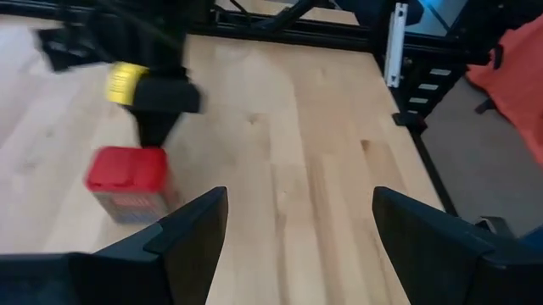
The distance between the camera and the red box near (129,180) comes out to 240 mm.
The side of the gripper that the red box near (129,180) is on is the left.
